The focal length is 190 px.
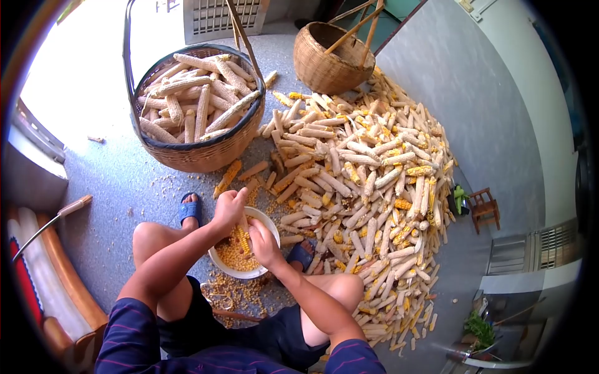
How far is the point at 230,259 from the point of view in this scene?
2.195ft

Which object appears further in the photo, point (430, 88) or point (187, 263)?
point (430, 88)

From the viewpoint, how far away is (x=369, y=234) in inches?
33.47

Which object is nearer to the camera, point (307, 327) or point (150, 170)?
point (307, 327)

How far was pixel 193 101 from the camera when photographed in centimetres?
53.5

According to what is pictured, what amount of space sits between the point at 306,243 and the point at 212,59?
0.940 metres

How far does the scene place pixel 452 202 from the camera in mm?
1462

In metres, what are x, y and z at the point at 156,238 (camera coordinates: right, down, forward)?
(-0.308, 0.108, 0.324)

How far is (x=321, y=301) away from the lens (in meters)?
0.365

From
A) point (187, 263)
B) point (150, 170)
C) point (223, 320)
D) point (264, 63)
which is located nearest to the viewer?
point (187, 263)

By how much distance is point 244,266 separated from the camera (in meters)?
0.675

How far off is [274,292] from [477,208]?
280.7 cm

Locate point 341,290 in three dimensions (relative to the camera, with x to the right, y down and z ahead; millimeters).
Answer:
(110, 259, 429)

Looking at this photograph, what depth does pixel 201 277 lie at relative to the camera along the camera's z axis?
2.389ft

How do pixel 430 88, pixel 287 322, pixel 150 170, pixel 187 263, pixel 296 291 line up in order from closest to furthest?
pixel 187 263 → pixel 296 291 → pixel 287 322 → pixel 150 170 → pixel 430 88

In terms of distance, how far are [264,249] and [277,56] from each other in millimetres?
1384

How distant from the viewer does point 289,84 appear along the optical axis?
1.156 metres

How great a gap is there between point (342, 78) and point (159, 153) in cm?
97.8

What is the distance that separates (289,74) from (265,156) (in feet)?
2.220

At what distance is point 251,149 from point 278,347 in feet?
2.880

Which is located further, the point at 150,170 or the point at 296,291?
the point at 150,170

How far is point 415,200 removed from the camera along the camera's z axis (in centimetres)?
77.0

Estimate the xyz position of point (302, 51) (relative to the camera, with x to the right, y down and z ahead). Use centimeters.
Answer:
(2.7, -76.8, 87.1)
